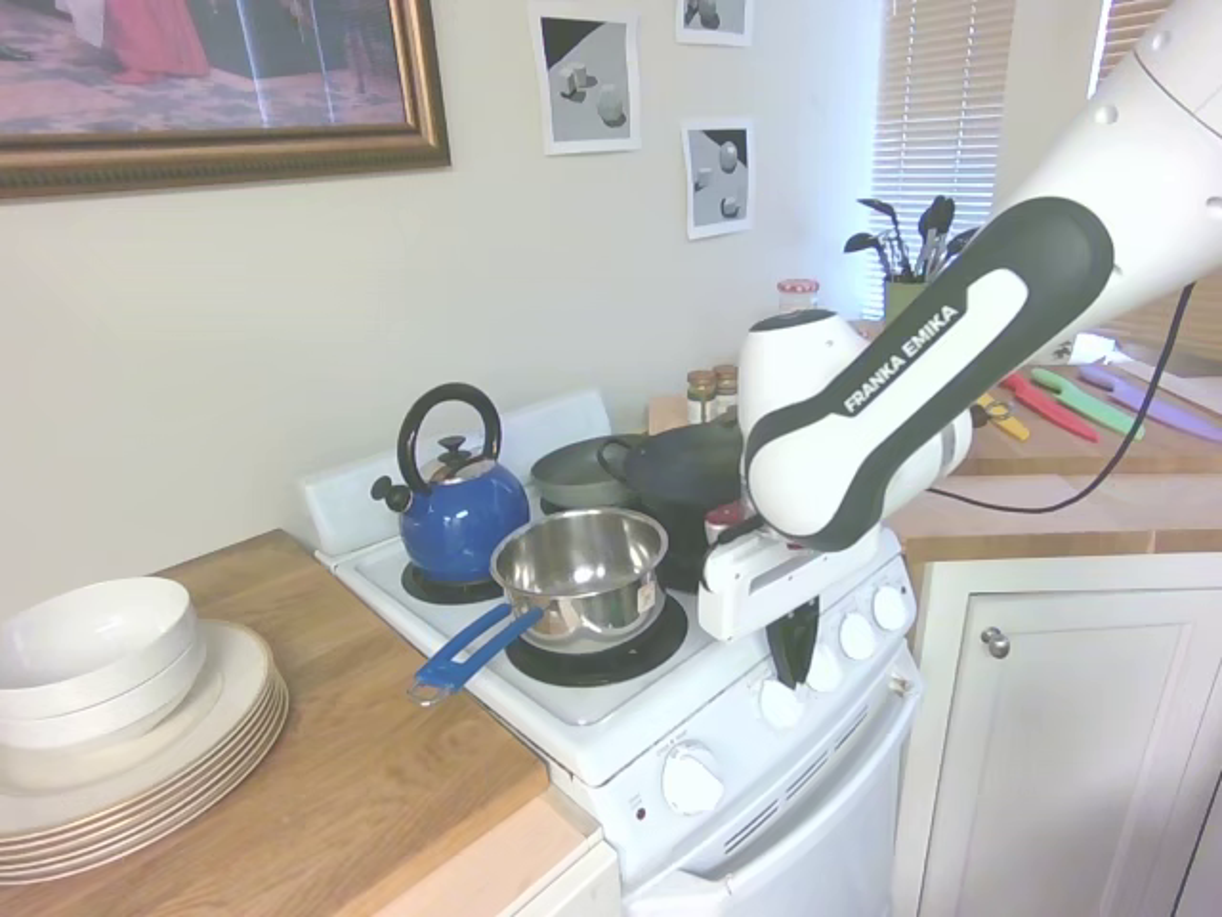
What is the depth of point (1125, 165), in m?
0.343
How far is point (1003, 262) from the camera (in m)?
0.366
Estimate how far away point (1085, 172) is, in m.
0.352
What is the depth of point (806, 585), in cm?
65.1
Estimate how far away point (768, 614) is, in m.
0.630
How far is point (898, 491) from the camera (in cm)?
46.9
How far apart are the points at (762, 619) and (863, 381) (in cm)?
27.1
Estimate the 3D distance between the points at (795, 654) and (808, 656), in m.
0.021
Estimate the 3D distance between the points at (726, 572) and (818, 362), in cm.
17.7
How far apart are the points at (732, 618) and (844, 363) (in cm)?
21.8
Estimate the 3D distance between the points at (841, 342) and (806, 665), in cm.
31.6
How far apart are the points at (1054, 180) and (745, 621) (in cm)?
38.4
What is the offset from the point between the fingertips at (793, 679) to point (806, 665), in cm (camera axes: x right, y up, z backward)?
0.9, 1.6, 1.2
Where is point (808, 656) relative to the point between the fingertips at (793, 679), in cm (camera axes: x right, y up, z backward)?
1.1, 2.5, 1.4
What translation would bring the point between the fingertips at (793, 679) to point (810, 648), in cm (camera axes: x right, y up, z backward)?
1.2, 3.3, 1.6
